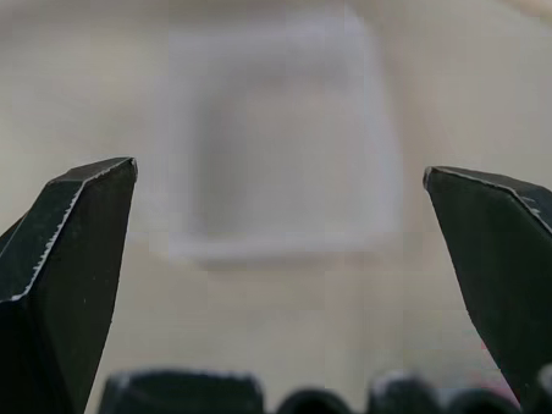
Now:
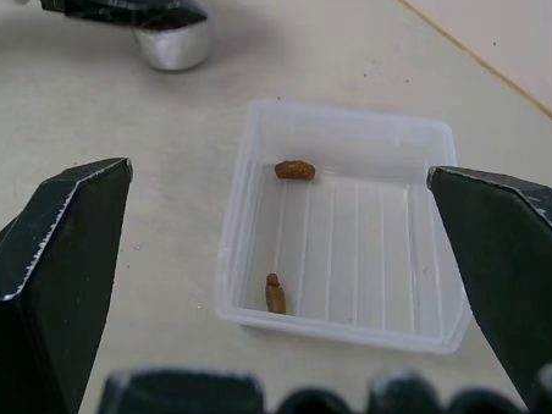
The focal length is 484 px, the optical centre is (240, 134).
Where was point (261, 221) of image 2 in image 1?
[193, 157]
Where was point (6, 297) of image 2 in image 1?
on the gripper
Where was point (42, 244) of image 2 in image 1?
on the gripper
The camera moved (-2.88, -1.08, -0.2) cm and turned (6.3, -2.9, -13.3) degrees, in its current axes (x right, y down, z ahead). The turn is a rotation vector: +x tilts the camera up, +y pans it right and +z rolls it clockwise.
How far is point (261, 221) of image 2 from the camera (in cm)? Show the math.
Same point in image 1: (193, 157)
Lens distortion: small
Corrected for the turn = (193, 157) rotated by (-6.3, 2.9, 13.3) degrees = (207, 201)
Disparity in x = 207 - 261 = -54 px
Pixels from centre = 207 - 240 = -33 px
Depth = (focal length · move right - pixels from centre · move ahead) / disparity = (484 · (-2.88) - (-33) · (-0.2)) / (-54) = (-1393.92 - 6.6) / (-54) = -1400.52 / (-54) = 25.9 cm
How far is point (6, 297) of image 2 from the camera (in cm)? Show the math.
Same point in image 1: it moves with the camera, so can't triangulate
Depth by eye ≈ 5.7 cm
